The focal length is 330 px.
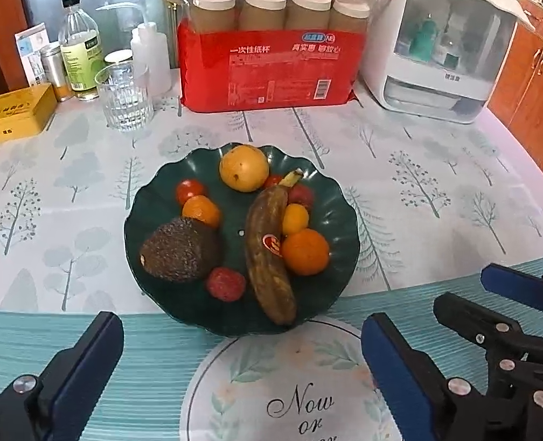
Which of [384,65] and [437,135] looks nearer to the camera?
[384,65]

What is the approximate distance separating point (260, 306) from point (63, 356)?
0.222m

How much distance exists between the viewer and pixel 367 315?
1.014ft

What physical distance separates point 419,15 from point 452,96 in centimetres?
16.8

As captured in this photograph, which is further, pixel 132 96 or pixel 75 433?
pixel 132 96

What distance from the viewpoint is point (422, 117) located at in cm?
55.5

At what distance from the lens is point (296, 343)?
28.6 centimetres

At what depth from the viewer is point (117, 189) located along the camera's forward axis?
14.88 inches

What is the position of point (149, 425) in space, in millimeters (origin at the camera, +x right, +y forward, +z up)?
(-97, 223, -171)

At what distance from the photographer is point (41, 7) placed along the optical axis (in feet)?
1.397

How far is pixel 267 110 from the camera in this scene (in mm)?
509

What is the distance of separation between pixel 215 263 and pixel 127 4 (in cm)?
51.3

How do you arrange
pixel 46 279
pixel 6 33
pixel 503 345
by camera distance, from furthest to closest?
pixel 6 33
pixel 46 279
pixel 503 345

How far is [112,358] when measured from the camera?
0.314 ft

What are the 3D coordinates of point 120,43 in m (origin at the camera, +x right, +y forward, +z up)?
(-0.284, 0.531, 0.350)

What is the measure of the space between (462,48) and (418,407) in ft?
1.928

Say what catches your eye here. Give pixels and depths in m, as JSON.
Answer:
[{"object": "dark green scalloped plate", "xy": [343, 208], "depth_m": 0.361}, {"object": "white appliance", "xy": [434, 41], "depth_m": 0.445}, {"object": "round yellow fruit", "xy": [243, 168], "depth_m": 0.353}, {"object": "brown-spotted banana", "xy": [267, 261], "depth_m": 0.290}, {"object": "yellow tin", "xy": [9, 113], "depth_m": 0.402}, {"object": "avocado", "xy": [179, 251], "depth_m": 0.269}]

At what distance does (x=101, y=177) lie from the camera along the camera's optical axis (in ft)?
1.277
